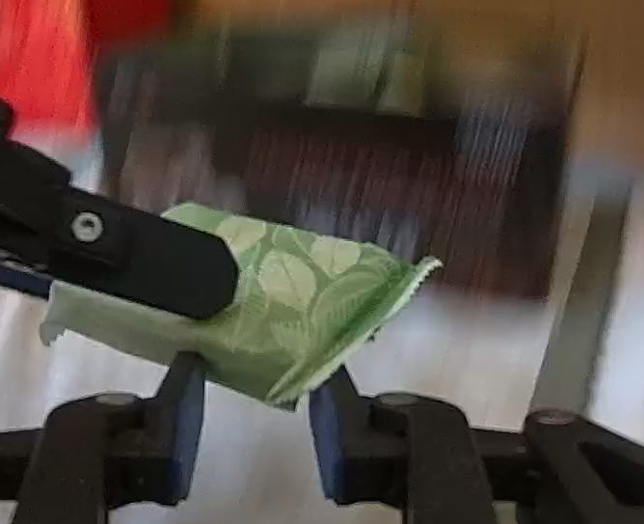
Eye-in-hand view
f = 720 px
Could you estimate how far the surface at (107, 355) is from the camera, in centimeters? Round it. 25 cm
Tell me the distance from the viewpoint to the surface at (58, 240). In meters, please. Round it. 0.12 m
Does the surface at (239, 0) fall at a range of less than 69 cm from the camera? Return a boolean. true
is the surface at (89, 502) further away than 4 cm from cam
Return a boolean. true
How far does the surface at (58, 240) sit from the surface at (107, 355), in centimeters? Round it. 13 cm
